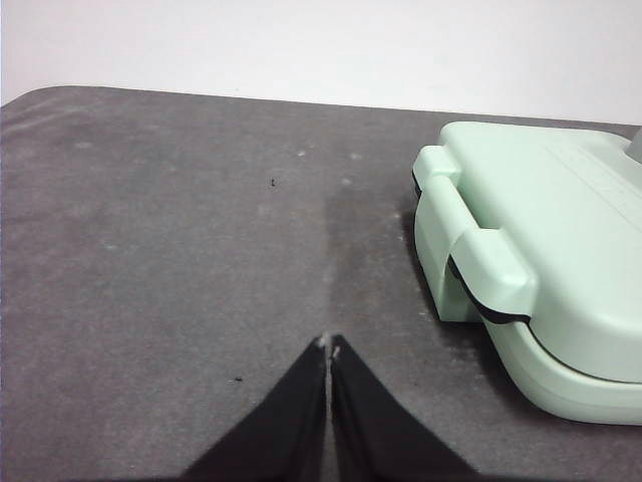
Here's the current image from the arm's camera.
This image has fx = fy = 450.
the spot at column 418, row 176 depth value ... 35.2 centimeters
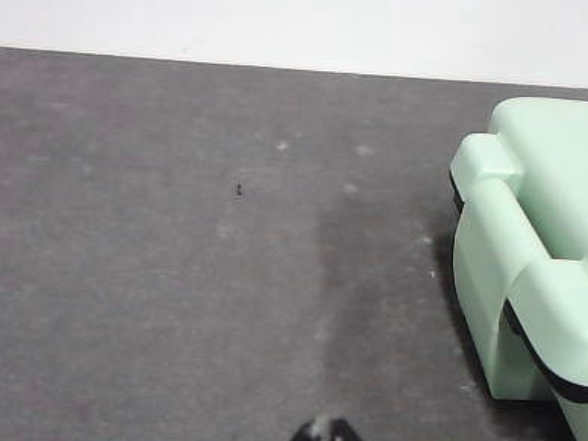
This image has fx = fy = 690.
the spot at column 6, row 96 depth value ... 58.0 centimeters
